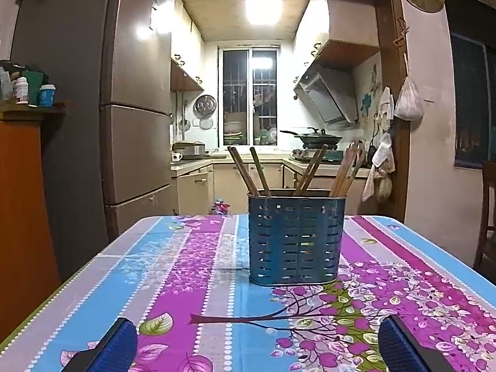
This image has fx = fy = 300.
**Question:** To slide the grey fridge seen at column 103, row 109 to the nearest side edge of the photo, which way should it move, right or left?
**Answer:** left

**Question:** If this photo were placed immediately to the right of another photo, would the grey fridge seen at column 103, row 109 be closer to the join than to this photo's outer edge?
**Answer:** yes

